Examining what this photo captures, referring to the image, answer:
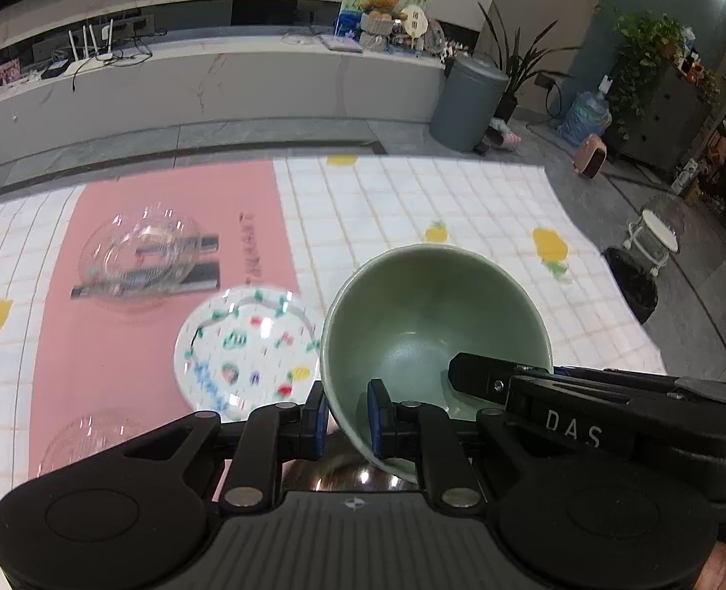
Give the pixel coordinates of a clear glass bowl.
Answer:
[140, 249]

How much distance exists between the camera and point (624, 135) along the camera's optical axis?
6.437 feet

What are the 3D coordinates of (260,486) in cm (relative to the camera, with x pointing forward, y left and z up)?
(6.3, 2.0, -3.7)

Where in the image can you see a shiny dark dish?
[352,472]

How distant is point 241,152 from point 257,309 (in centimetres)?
104.7

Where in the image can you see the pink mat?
(163, 327)

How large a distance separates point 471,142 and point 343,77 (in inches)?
24.68

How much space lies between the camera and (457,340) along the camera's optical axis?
180mm

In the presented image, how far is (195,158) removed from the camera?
1134 mm

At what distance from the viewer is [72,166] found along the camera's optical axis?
100.2 centimetres

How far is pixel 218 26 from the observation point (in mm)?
1204

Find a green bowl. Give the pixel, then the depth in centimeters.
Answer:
(426,327), 18.2 centimeters

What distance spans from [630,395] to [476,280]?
99mm

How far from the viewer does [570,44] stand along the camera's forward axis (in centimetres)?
157.3

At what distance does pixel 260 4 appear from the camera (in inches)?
46.72

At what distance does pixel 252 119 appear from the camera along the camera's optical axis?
53.06 inches

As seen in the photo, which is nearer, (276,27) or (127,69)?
(127,69)

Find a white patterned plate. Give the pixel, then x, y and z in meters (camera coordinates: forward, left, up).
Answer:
(248,349), at (0.328, 0.105, -0.050)

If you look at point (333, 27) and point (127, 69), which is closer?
point (127, 69)

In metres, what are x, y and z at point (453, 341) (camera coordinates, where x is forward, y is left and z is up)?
(0.181, -0.045, -0.023)

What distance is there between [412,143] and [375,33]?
52.8 cm
